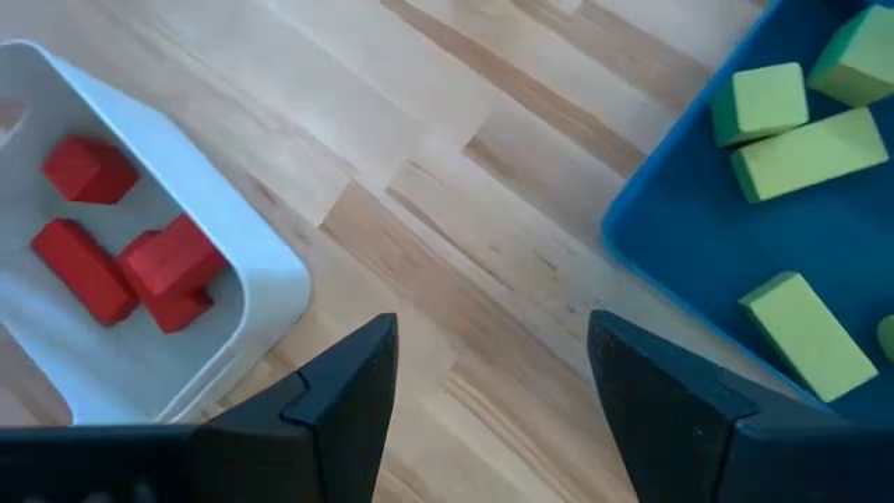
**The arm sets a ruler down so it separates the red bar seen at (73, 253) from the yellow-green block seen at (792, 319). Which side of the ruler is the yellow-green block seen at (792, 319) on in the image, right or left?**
Right

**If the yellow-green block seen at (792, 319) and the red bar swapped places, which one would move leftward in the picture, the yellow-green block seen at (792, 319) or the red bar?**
The yellow-green block

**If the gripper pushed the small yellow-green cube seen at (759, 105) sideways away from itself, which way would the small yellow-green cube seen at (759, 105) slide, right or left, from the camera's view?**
Right

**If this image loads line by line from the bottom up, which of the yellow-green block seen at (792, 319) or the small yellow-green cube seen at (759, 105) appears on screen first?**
The yellow-green block

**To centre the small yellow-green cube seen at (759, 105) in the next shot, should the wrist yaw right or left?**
Right

